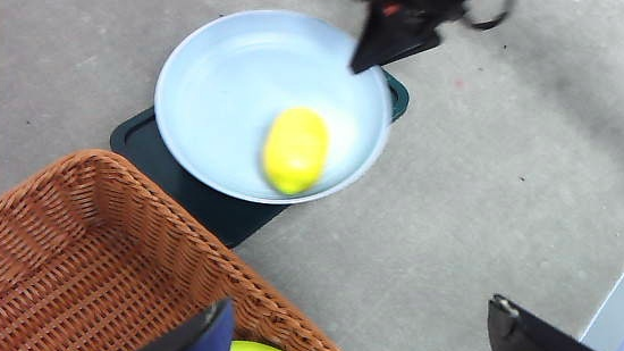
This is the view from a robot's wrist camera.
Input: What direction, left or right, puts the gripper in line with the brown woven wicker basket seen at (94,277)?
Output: left
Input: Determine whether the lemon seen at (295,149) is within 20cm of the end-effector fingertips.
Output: No
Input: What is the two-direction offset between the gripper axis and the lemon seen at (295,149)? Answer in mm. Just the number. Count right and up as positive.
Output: (-58, -35)
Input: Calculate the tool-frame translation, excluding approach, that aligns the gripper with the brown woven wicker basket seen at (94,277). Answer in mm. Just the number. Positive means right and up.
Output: (-211, -121)
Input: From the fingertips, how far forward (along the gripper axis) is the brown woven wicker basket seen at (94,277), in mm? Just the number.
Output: 249
